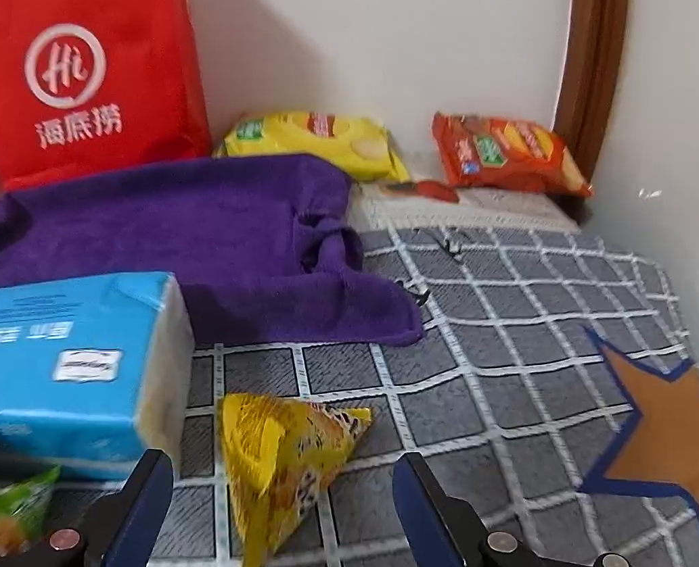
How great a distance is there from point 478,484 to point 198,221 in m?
0.280

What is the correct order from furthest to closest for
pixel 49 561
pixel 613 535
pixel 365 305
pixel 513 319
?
pixel 513 319 → pixel 365 305 → pixel 613 535 → pixel 49 561

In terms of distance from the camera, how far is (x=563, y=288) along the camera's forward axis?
0.291 m

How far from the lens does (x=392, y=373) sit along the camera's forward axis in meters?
0.214

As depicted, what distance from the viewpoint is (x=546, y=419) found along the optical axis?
0.193m

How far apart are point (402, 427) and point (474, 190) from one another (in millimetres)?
321

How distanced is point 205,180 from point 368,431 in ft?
0.911

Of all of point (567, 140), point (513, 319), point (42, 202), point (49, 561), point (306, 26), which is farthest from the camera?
point (567, 140)

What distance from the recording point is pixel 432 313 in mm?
247

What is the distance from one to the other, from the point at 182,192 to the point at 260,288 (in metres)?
0.205

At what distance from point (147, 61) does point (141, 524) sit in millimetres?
358

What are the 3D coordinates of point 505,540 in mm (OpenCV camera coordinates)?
(34, 50, 70)

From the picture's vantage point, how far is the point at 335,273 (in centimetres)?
21.7

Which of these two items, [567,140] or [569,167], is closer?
[569,167]

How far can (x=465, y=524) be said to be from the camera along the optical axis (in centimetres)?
7.6

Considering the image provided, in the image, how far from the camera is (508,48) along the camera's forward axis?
1.448ft

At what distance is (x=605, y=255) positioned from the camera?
0.344 metres

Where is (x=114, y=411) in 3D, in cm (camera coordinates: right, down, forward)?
(-7.9, 4.2, 12.0)

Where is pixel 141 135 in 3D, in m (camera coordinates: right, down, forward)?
(-0.184, -0.145, 0.336)

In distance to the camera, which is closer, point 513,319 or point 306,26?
point 513,319

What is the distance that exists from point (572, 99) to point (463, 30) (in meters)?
0.170

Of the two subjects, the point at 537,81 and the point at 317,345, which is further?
the point at 537,81

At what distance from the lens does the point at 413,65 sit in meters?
0.447
